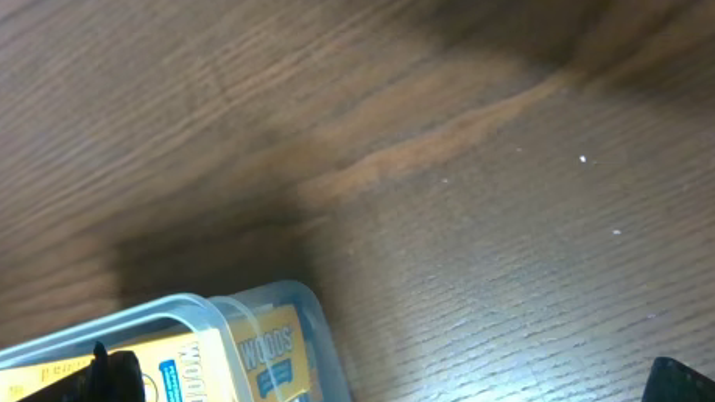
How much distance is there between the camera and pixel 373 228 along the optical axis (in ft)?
0.839

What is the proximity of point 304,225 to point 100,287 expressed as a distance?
0.147 m

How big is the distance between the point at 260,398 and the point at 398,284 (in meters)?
0.087

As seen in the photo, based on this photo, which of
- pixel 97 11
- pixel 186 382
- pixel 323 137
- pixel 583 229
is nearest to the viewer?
pixel 186 382

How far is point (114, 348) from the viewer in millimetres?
210

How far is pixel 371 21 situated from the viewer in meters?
0.252

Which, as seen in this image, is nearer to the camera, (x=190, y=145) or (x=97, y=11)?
(x=190, y=145)

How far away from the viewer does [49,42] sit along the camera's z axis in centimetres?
32.9

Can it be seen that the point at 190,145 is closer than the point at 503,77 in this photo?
No

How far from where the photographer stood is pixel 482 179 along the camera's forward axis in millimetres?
235

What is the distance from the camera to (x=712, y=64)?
0.651 feet

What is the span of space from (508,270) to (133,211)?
0.723 feet

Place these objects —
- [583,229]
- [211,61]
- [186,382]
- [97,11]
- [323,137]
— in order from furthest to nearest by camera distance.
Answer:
[97,11] → [211,61] → [323,137] → [583,229] → [186,382]

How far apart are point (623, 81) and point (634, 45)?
16mm

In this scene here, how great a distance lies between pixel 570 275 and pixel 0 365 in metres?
0.256

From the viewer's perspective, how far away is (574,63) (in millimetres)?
218

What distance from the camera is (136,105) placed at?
1.006 feet

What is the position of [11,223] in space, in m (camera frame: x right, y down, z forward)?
(-0.228, 0.015, 0.348)

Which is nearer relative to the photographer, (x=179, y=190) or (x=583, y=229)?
(x=583, y=229)

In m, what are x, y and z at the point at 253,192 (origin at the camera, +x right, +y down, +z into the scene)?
(-0.056, -0.005, 0.280)

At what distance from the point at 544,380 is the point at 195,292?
0.640ft

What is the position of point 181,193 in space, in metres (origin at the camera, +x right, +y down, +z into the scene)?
(-0.100, -0.004, 0.298)

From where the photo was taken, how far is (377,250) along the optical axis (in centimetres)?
25.5
